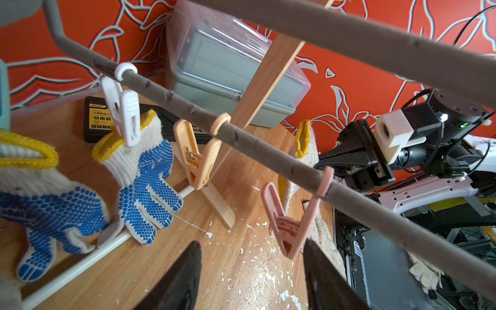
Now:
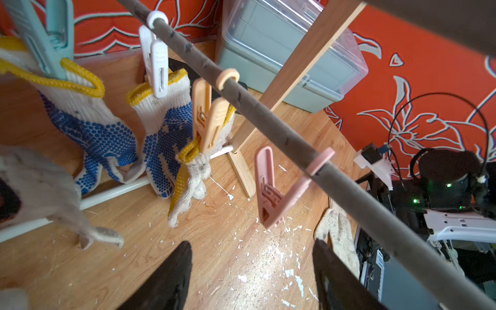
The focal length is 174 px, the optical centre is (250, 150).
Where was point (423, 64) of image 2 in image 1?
[350, 74]
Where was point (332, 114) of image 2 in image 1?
[288, 125]
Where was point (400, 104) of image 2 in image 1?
[340, 108]
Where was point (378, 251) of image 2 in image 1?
[354, 242]
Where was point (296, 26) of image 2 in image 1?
[242, 54]
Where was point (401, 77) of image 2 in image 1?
[336, 86]
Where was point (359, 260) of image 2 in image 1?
[341, 256]
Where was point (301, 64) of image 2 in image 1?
[258, 93]
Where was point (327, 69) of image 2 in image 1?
[277, 88]
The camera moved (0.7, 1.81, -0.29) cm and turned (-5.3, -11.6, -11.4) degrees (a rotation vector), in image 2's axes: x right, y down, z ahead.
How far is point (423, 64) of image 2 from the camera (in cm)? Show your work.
In image 1: (350, 74)
Lens distortion: small, but non-square pixels can throw off triangulation
Depth ≈ 52.5 cm
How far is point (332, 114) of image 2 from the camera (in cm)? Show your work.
In image 1: (288, 125)
Lens distortion: small
Corrected for the turn = (288, 125) rotated by (5.3, 11.6, 11.4) degrees = (334, 118)
Shift in y = 118 − 114 = 4 px, too small to triangulate
Depth ≈ 75.9 cm
